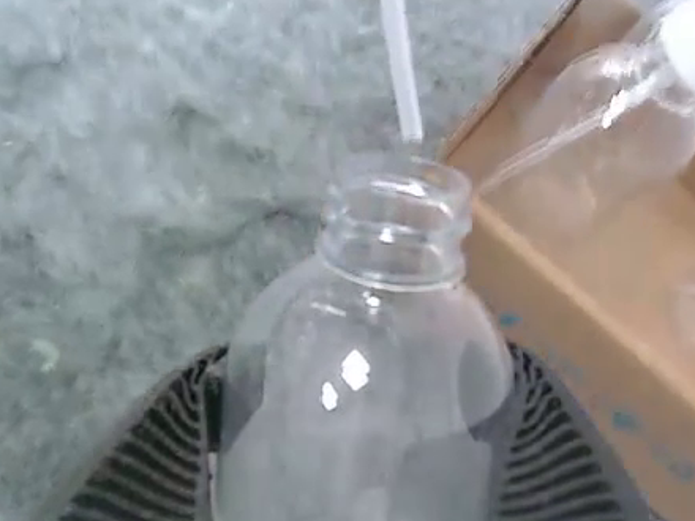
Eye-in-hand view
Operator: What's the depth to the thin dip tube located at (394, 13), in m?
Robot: 0.28 m.
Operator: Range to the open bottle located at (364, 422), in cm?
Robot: 10 cm.
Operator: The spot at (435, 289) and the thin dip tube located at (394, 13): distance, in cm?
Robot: 21 cm.
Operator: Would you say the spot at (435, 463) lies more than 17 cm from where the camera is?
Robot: Nope.
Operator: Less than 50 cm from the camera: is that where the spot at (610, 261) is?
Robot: Yep.
